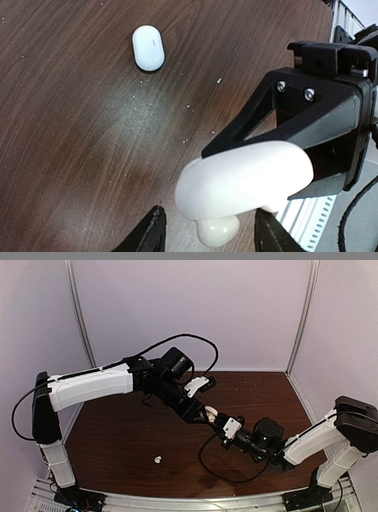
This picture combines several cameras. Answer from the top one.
1. side-to-side offset of the closed case at column 148, row 48 from fingertips
Measure in cm.
8.1 cm left, more or less.
2. By how much should the gripper move forward to bring its tips level with the closed case at column 148, row 48? Measure in cm.
Looks like 21.1 cm.
